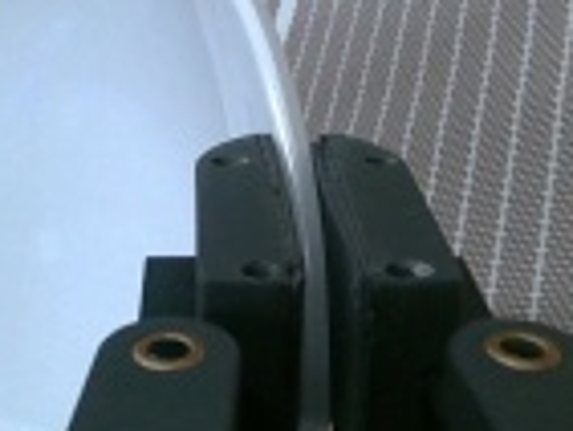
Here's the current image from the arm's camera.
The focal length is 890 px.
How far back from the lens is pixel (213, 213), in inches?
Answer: 3 inches.
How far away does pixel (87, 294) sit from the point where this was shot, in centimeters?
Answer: 19 centimeters.
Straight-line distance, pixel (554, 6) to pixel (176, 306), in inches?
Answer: 8 inches.
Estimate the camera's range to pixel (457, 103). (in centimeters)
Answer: 26 centimeters.
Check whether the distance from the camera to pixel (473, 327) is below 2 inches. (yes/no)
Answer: No.
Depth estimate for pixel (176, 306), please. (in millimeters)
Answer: 86 millimeters.
